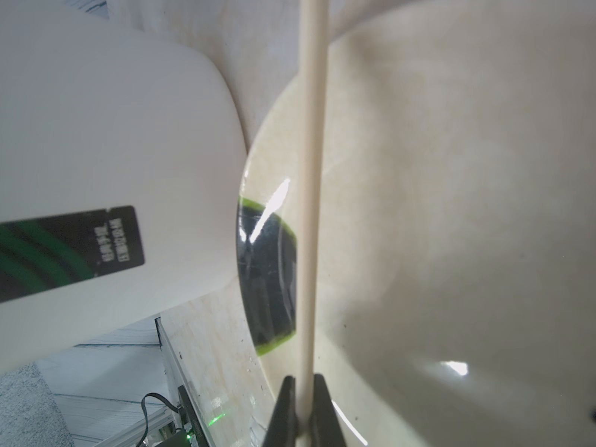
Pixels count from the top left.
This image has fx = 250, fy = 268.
Operator: camera to the spot at pixel (139, 192) distance pls
Robot: The range from the camera to the spot at pixel (139, 192) is 4.0 inches.
Operator: camera to the spot at pixel (197, 77) distance pls
Robot: The range from the camera to the spot at pixel (197, 77) is 5.1 inches.
Operator: camera to the spot at pixel (200, 75) distance pls
Robot: The range from the camera to the spot at pixel (200, 75) is 5.1 inches.
Operator: camera to the spot at pixel (130, 211) distance pls
Robot: The range from the camera to the spot at pixel (130, 211) is 4.0 inches.
Operator: camera to the spot at pixel (102, 85) distance pls
Robot: The range from the camera to the spot at pixel (102, 85) is 4.0 inches.
Operator: camera to the spot at pixel (61, 368) distance pls
Robot: The range from the camera to the spot at pixel (61, 368) is 19.9 inches.
Operator: distance between the spot at pixel (200, 75) and the spot at pixel (130, 211)?
Robot: The actual distance between the spot at pixel (200, 75) and the spot at pixel (130, 211) is close to 2.9 inches.
Operator: In this image, is the spot at pixel (190, 284) over 4 inches away from the camera? Return a boolean.
Robot: True
